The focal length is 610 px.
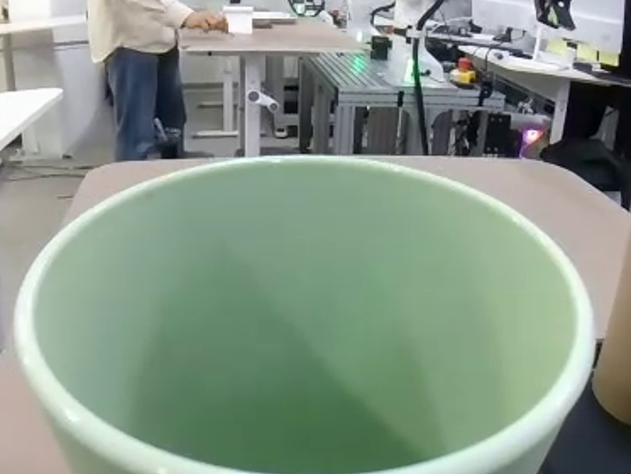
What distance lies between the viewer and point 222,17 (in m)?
2.066

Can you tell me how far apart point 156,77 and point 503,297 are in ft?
7.149

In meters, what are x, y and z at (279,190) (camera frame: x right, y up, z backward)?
(-0.007, 0.009, -0.115)

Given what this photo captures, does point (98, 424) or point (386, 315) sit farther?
point (386, 315)

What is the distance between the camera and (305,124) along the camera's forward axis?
3.107 metres

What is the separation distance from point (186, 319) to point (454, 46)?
8.307ft

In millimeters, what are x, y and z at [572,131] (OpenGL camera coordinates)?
(1057, 448, -2352)

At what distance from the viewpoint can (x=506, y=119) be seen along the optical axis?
2076 millimetres

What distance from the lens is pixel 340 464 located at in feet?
0.456

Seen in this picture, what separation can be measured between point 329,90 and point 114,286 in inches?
83.77

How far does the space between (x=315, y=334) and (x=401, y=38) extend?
208.3 centimetres

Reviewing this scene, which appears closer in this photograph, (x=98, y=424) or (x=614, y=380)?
(x=98, y=424)

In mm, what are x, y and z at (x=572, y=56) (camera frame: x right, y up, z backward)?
(956, 682, -2083)

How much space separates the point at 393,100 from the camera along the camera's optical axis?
6.570ft

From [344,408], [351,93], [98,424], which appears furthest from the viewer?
[351,93]

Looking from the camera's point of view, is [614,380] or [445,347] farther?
[614,380]

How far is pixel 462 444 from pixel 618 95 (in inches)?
106.00

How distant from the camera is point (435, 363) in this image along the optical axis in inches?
4.57

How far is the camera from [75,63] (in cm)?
350.9

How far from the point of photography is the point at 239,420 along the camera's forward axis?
0.131 m

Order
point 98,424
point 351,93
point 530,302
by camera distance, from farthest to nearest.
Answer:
1. point 351,93
2. point 530,302
3. point 98,424

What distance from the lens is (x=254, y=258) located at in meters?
0.119

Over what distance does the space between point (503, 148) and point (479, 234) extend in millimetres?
2144
